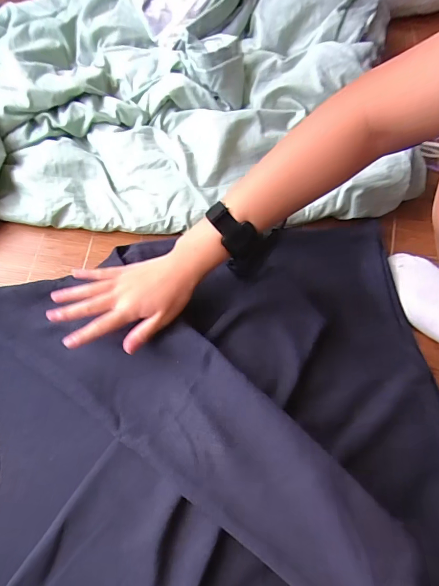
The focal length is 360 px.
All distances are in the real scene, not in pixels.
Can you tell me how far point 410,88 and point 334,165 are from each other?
0.075 meters

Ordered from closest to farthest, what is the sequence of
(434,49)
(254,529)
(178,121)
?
(434,49)
(254,529)
(178,121)

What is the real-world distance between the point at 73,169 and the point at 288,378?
407 mm

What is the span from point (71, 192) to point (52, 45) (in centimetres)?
26.1

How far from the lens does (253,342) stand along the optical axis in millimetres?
451

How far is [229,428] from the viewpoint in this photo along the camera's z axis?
1.257 ft

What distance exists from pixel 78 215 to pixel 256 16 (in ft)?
1.374

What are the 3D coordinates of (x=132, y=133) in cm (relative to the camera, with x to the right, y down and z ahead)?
(-12.7, -22.1, 51.4)

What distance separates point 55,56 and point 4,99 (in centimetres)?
13.4

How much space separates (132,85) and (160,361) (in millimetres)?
431

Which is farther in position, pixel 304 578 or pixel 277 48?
pixel 277 48

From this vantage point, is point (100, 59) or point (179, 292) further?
point (100, 59)

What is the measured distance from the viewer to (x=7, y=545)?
0.333 metres

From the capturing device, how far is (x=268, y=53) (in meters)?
0.582

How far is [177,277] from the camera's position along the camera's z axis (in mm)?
397

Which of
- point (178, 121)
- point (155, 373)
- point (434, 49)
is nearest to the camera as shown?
point (434, 49)

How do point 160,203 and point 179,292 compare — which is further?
point 160,203

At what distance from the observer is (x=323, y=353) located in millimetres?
472

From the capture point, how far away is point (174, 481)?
1.206 feet

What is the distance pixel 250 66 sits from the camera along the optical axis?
580 mm

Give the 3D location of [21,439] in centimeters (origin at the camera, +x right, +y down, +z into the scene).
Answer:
(-23.4, 17.4, 37.9)

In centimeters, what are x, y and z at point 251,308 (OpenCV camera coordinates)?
(3.6, 2.2, 44.9)

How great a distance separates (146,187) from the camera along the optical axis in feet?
1.647
